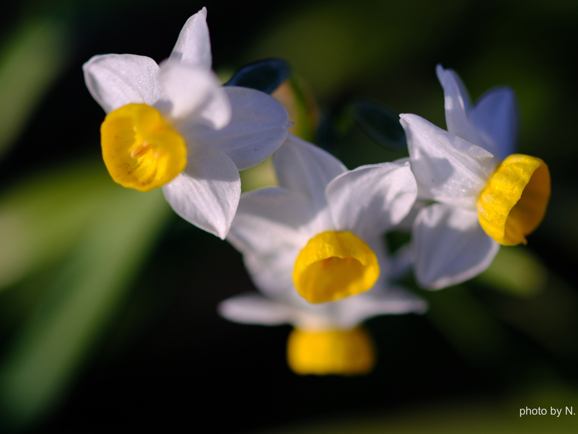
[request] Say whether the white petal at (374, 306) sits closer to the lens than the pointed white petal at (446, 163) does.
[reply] no
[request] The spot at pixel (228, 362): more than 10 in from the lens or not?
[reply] no
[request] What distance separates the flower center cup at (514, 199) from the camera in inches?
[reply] about 3.0 in
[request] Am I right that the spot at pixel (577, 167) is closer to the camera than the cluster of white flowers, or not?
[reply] no
